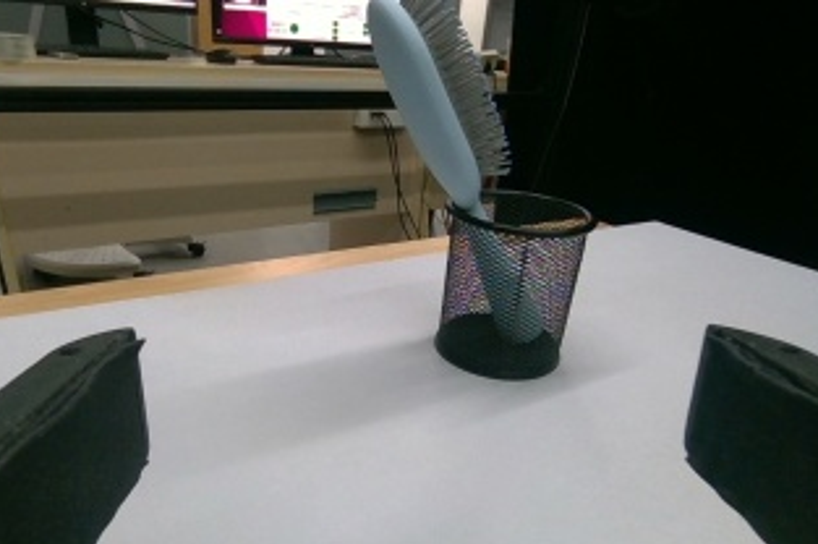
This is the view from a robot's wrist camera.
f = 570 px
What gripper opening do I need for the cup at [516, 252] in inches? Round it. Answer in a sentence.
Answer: It's about 3 inches across.
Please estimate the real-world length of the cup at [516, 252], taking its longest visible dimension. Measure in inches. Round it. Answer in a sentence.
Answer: I make the cup at [516, 252] about 5 inches.
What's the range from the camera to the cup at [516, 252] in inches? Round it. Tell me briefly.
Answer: About 12 inches from the camera.
